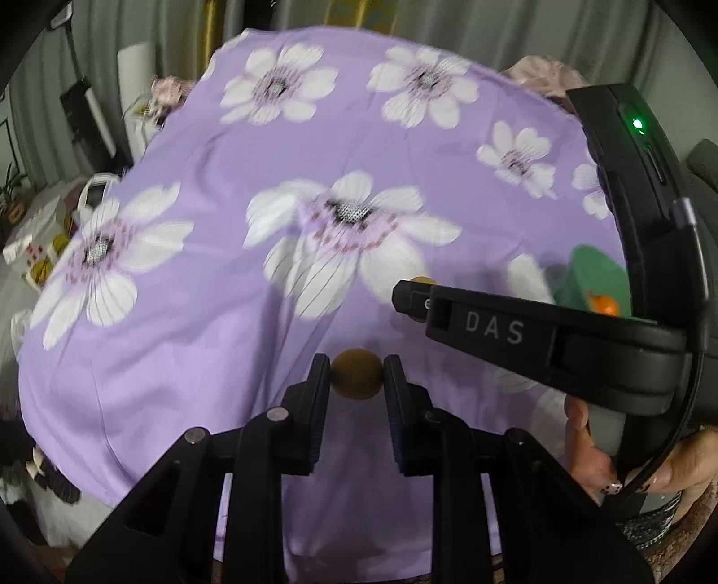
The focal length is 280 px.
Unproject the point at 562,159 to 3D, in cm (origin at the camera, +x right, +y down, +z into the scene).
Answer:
(52.9, -34.9, 50.8)

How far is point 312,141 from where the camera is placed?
410 millimetres

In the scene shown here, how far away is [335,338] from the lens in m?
0.214

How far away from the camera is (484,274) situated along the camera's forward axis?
0.274 metres

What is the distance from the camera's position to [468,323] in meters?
0.068

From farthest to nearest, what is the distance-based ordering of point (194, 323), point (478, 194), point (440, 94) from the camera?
1. point (440, 94)
2. point (478, 194)
3. point (194, 323)

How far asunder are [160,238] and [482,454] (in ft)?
1.061

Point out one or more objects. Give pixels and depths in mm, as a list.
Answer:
- purple flowered tablecloth (202,148): 341 mm
- green container (592,279): 280 mm
- small round brown fruit (356,377): 123 mm

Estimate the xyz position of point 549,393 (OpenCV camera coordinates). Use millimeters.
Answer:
(172, 90, 194)

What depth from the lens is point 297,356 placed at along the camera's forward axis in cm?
19.6

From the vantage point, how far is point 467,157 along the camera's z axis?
1.595ft

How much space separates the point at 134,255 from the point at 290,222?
0.178m

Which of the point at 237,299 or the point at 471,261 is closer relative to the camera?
the point at 237,299

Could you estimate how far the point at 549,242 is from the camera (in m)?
0.362

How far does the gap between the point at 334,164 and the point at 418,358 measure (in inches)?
11.78

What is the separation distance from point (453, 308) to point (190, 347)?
181mm

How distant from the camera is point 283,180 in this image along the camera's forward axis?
1.071ft
